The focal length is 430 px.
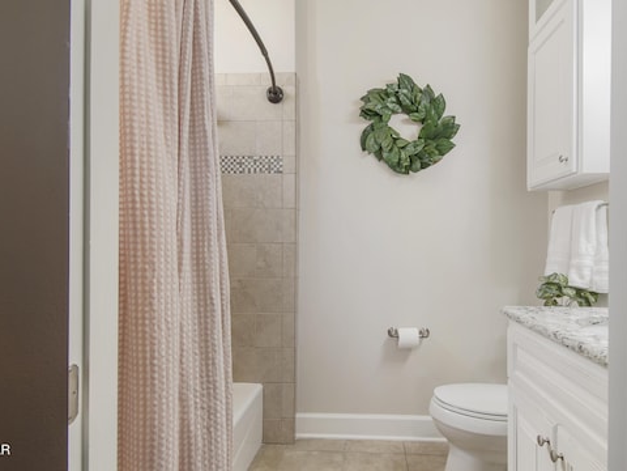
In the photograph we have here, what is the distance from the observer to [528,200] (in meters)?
2.36

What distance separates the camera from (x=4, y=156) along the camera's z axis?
44 centimetres

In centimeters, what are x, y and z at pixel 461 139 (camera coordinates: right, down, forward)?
(85, -55, 241)

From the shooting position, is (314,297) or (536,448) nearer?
(536,448)

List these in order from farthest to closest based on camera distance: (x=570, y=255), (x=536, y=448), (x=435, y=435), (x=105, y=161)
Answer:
(x=435, y=435) → (x=570, y=255) → (x=536, y=448) → (x=105, y=161)

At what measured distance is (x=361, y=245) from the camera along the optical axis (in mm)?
2474

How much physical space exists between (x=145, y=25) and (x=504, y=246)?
2124 mm

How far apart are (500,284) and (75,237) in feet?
7.55

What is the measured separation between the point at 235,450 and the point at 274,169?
4.58 feet

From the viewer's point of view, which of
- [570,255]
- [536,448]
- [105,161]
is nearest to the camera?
[105,161]

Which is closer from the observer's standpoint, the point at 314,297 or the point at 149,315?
the point at 149,315

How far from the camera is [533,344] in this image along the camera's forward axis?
4.08ft

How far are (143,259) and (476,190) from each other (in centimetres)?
205

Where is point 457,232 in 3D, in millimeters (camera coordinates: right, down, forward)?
(824, -19, 2411)

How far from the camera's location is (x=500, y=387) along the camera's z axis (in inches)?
79.1

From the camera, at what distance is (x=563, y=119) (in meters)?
1.61

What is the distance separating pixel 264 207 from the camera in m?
2.42

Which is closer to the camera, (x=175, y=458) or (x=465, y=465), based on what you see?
(x=175, y=458)

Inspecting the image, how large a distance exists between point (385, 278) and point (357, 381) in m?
0.61

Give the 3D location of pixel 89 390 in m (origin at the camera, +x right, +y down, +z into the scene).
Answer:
(-0.27, 0.19, 0.55)

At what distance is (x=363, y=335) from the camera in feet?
8.09

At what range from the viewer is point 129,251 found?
789 millimetres

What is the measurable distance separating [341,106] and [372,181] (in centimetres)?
46
